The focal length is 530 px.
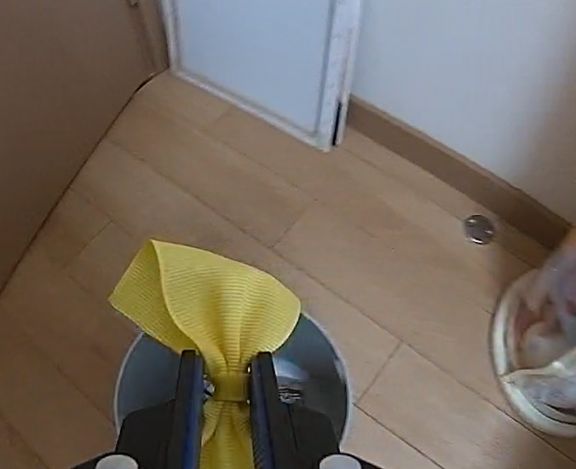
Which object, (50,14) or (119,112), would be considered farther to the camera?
(119,112)

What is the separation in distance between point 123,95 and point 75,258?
13.67 inches

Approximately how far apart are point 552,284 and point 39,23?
0.81 m

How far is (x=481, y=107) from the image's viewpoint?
2.450 ft

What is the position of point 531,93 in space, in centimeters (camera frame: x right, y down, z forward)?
(35.0, -19.7, 67.0)

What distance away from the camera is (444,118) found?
81.4 centimetres

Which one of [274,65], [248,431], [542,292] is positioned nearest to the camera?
[248,431]

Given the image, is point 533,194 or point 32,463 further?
point 533,194

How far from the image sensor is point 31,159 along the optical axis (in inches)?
30.46

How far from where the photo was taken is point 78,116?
2.811ft

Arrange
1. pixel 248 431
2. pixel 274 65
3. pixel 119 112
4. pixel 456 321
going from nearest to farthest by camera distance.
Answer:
1. pixel 248 431
2. pixel 456 321
3. pixel 274 65
4. pixel 119 112

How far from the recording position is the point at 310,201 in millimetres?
887

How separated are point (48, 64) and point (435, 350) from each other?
0.74 metres

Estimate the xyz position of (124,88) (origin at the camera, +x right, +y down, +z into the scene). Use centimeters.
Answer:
(-31.6, -29.0, 96.6)

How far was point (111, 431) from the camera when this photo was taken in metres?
0.69

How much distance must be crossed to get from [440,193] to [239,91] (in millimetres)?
427

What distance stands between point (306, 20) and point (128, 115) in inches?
16.62

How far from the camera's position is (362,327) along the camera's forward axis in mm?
775

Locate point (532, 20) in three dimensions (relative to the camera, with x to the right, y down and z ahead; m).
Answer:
(0.322, -0.271, 0.585)

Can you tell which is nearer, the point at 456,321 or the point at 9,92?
the point at 9,92

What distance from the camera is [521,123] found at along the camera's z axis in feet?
2.36

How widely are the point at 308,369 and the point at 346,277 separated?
274 mm

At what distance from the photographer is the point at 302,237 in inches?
33.57
